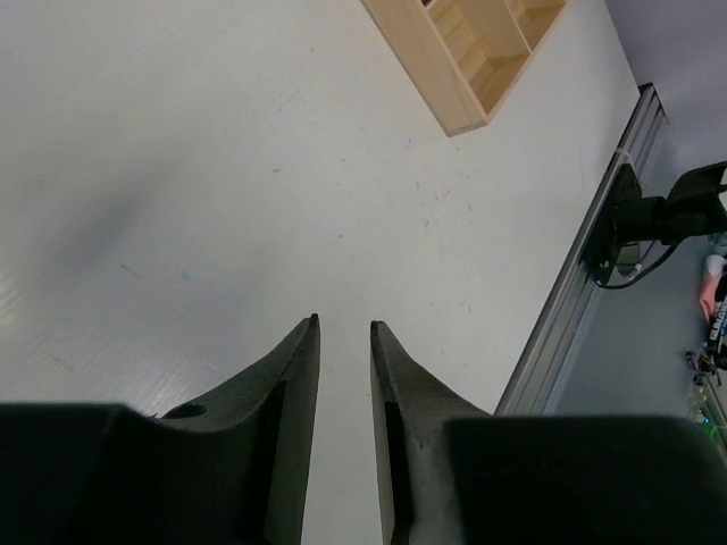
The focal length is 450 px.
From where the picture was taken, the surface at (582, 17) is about 62.6 cm away.
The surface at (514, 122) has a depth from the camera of 52.5 cm.
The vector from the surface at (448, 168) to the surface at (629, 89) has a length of 48.0 cm.
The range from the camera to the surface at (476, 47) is 47.7 cm.
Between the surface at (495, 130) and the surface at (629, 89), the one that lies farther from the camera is the surface at (629, 89).
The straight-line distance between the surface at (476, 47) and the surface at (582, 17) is 27.1 cm.
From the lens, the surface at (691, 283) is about 87.8 cm away.
